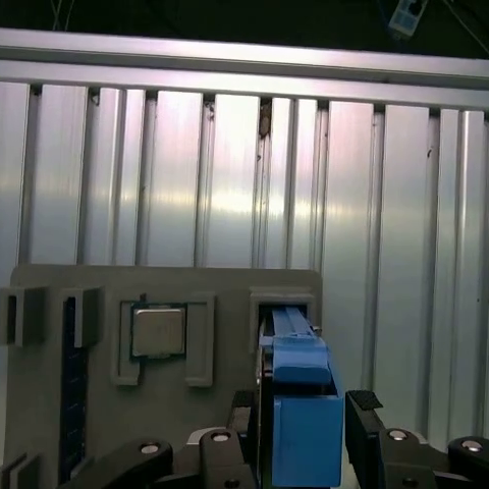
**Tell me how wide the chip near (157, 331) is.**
About 32 millimeters.

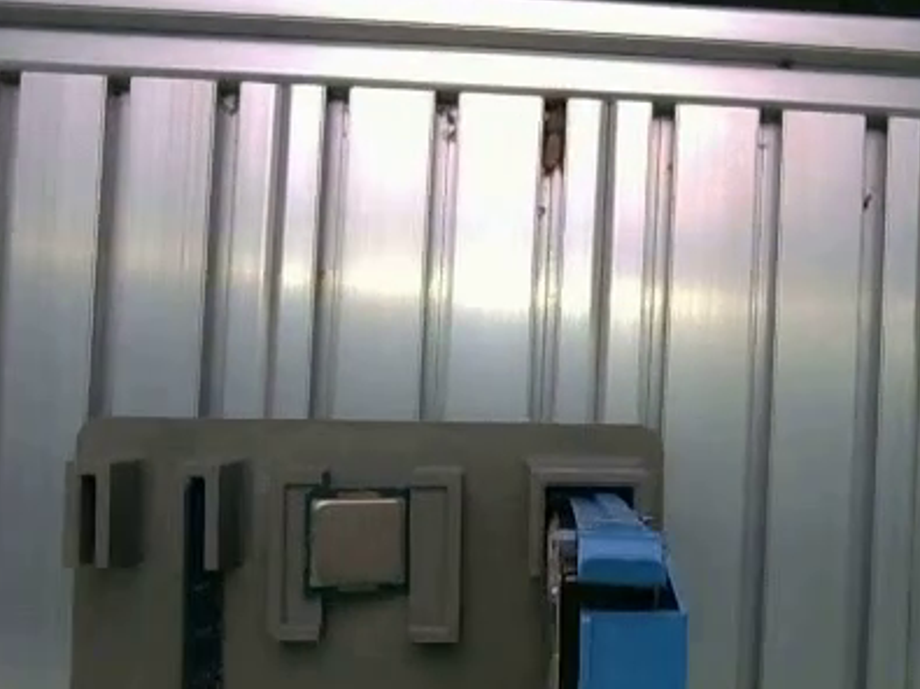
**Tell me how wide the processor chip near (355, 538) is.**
About 33 millimeters.

